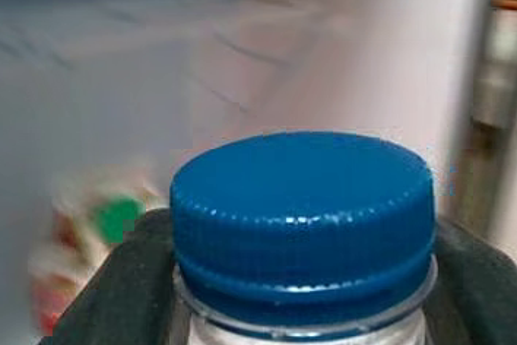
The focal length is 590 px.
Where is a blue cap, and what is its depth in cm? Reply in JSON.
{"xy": [301, 211], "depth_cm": 6.1}
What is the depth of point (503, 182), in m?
0.349
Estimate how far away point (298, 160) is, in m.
0.077
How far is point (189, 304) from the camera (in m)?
0.070
